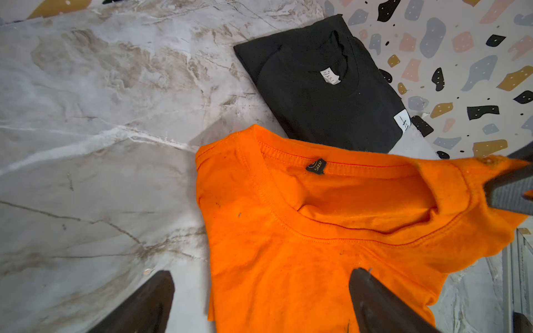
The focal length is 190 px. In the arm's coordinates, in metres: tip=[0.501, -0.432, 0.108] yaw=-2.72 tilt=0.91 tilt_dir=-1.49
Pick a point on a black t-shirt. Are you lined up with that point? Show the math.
Black t-shirt: at (317, 95)
Spot straight below the gripper: (228, 265)
Gap right in the picture: about 0.108 m
Gap up in the picture: about 0.199 m
Picture right, in the arm's axes = (cos(yaw), sin(yaw)) = (cos(-2.72), sin(-2.72)) = (-0.912, -0.409)
Picture up, in the arm's axes = (-sin(yaw), cos(yaw)) = (0.409, -0.912)
Move = gap right * picture right + gap up * picture up = 0.108 * (-0.912, -0.409) + 0.199 * (0.409, -0.912) = (-0.017, -0.226) m
Goal = tip + move = (0.501, -0.432) + (-0.017, -0.226) = (0.484, -0.658) m
Length of the move = sqrt((-0.017)^2 + (-0.226)^2) = 0.227 m
Lined up (within 0.02 m)? 0.227 >= 0.02, so no
